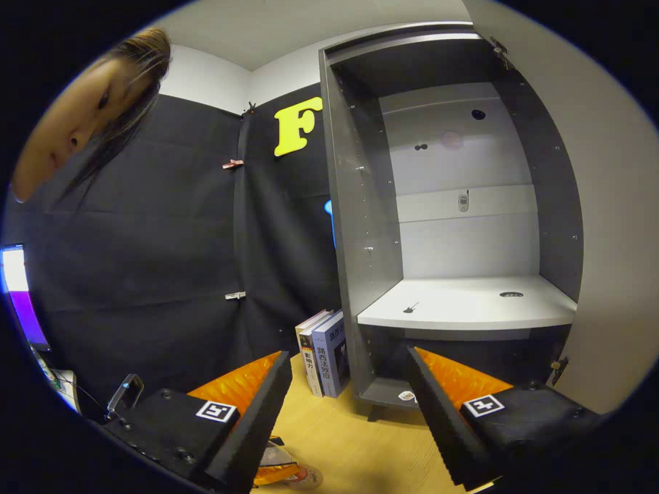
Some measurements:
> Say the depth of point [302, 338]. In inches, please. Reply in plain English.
Looking through the camera, point [302, 338] is about 20.8in away.
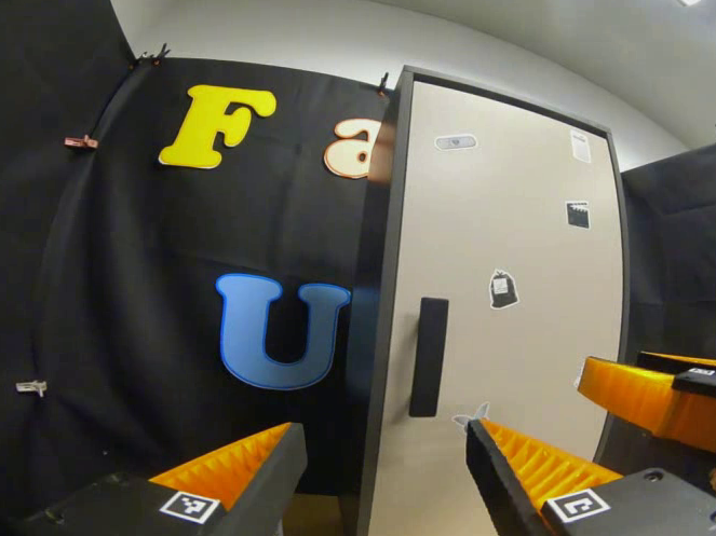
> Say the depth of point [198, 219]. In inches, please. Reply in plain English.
Looking through the camera, point [198, 219] is about 31.7in away.
